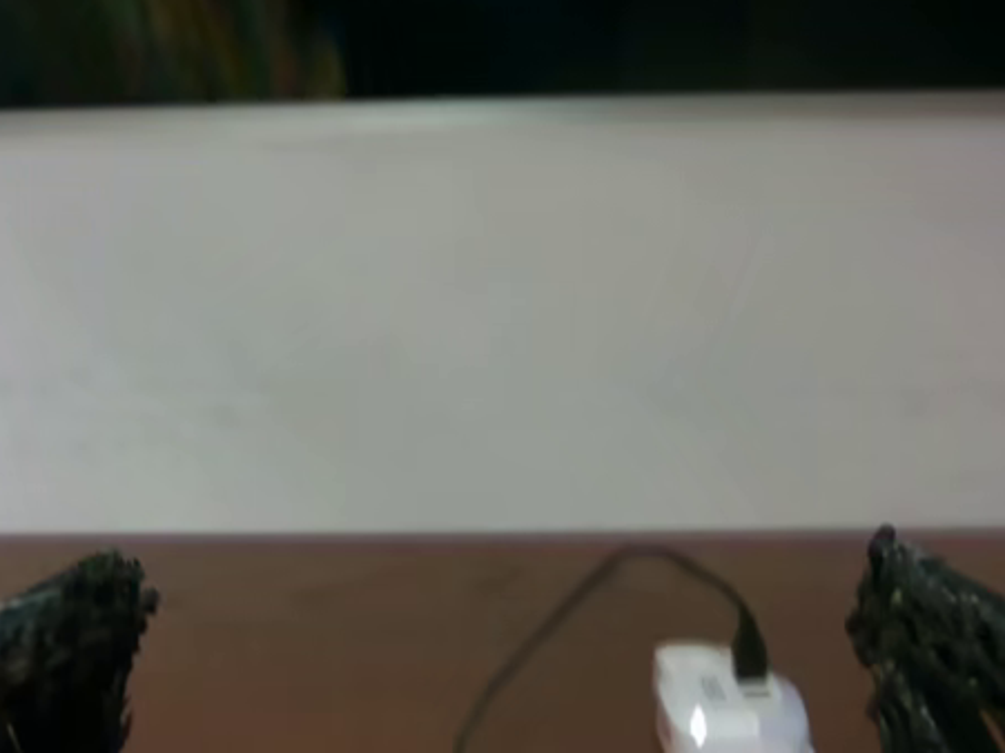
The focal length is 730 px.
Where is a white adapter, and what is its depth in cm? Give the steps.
Position in the image: (723, 716)
Endpoints: (656, 697), (798, 697)
Apparent span = 798 - 656 = 142 px
True span ≈ 6.9 cm
Distance = focal length × true span / apparent span = 730 × 6.9 / 142 = 35.5 cm
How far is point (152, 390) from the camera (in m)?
0.63
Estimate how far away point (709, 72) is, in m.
0.62
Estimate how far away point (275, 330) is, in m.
0.62
